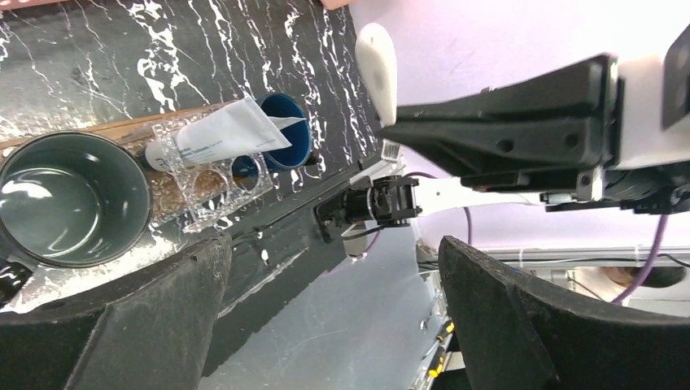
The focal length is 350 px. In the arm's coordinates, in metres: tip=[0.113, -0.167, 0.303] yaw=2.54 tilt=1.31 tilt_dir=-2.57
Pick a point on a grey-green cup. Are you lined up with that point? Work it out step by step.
Grey-green cup: at (75, 192)
Going straight down, the gripper lands at: (130, 253)
Offset right in the picture ≈ -0.015 m
Offset up in the picture ≈ 0.052 m
Picture right, in the arm's axes = (cos(yaw), sin(yaw)) = (cos(2.54), sin(2.54)) = (-0.824, 0.566)
Picture up, in the arm's axes = (-sin(yaw), cos(yaw)) = (-0.566, -0.824)
Move = offset right × picture right + offset up × picture up = -0.015 × (-0.824, 0.566) + 0.052 × (-0.566, -0.824) = (-0.017, -0.051) m
Goal = tip + move = (0.113, -0.167) + (-0.017, -0.051) = (0.096, -0.218) m
Length of the move = √((-0.017)² + (-0.051)²) = 0.054 m
Lined up (within 0.02 m)? 0.054 ≥ 0.02, so no
